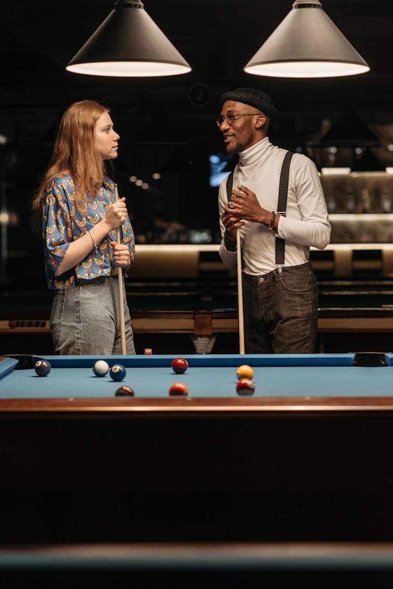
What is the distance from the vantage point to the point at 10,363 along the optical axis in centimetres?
260

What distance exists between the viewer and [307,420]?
1811 millimetres

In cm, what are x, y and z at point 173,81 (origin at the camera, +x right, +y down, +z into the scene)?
(-25, -237, 865)

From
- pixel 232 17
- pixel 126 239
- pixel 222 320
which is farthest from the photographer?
pixel 232 17

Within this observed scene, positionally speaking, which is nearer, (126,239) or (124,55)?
(124,55)

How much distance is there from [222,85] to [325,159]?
2170 millimetres

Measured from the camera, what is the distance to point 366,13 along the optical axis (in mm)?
7012

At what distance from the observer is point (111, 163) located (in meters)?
3.59

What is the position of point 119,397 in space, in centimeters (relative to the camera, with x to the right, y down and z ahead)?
(-19, 25, 189)

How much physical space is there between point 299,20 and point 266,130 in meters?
0.81

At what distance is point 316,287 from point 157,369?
3.68 feet

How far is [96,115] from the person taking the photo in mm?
3180

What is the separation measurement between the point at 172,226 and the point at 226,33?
3.92 m

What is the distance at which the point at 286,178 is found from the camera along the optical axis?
3.43 meters

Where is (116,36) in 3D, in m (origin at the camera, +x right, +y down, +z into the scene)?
(-0.28, -0.92, 2.77)

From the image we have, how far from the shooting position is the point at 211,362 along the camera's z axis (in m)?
2.69

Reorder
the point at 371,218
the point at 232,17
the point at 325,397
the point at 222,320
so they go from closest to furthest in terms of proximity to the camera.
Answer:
1. the point at 325,397
2. the point at 222,320
3. the point at 232,17
4. the point at 371,218

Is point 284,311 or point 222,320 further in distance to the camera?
point 222,320

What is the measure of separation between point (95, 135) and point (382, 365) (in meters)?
1.47

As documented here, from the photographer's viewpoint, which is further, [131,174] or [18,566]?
[131,174]

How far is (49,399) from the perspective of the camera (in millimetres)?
1896

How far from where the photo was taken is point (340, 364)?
8.86 ft

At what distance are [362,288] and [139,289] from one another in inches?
76.6
